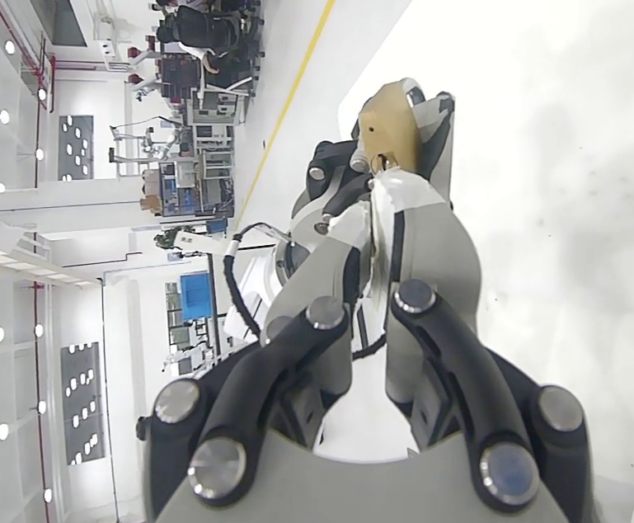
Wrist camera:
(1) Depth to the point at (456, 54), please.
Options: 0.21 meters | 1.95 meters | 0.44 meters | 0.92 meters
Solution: 0.44 meters
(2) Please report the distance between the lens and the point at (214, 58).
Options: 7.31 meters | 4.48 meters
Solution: 4.48 meters
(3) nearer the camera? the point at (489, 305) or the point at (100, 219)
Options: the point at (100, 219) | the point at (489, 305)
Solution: the point at (489, 305)
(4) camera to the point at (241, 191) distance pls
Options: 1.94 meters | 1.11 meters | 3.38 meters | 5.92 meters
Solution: 5.92 meters
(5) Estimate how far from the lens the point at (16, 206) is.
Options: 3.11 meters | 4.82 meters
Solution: 4.82 meters
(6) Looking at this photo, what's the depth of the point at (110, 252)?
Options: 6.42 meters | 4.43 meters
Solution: 6.42 meters
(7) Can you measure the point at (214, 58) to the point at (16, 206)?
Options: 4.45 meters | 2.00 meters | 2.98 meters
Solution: 2.98 meters
